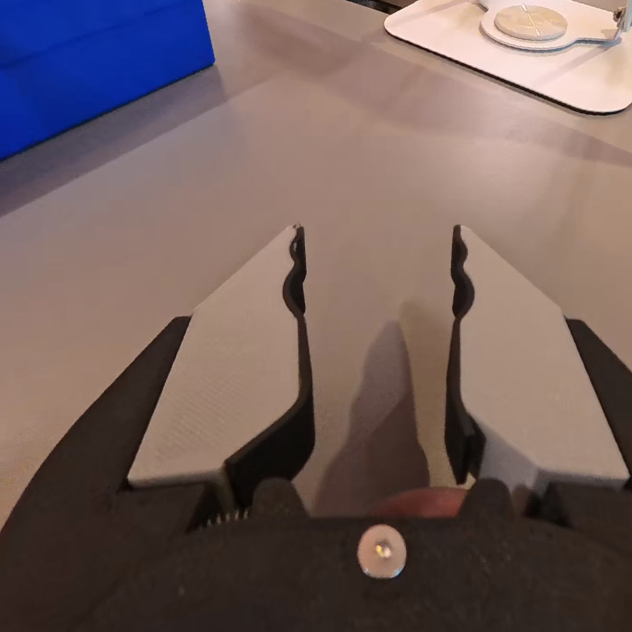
how far away is the spot at pixel (61, 304) from the camera in this shot
I need it in m.
Answer: 0.229 metres
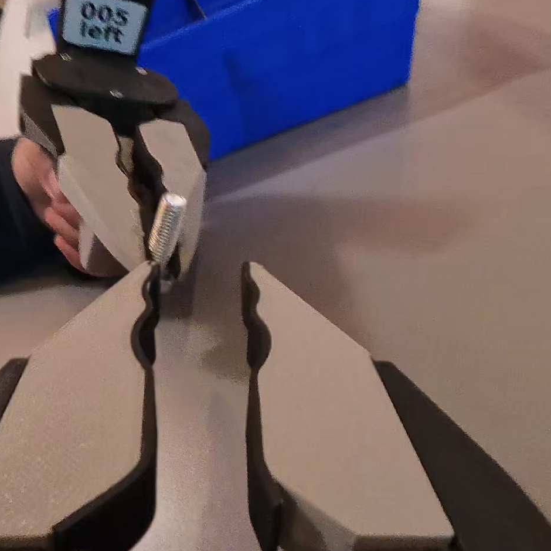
how far away is the spot at pixel (480, 225) from the camera in this shot
I need it in m.
Answer: 0.285 metres
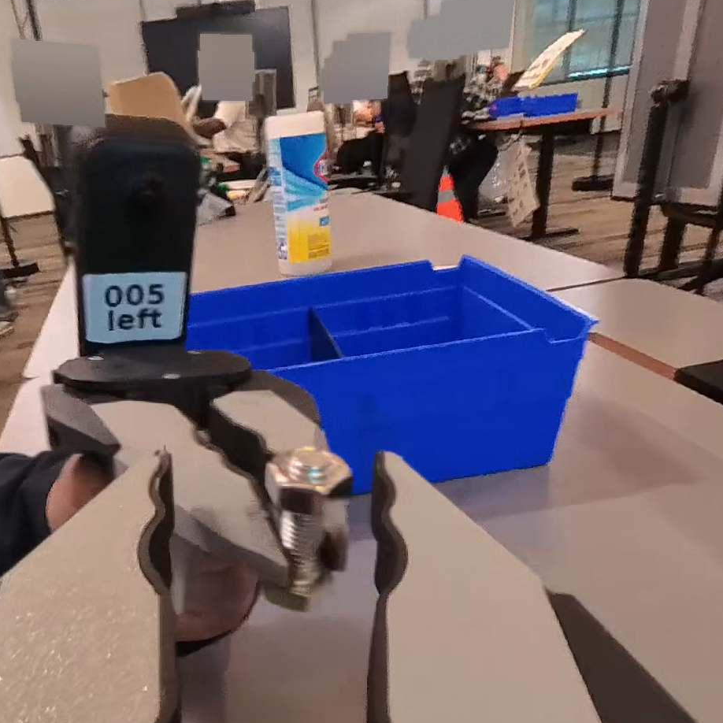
how far away is the spot at pixel (409, 561) from the camera in this shot
I need it in m.
Answer: 0.096 metres
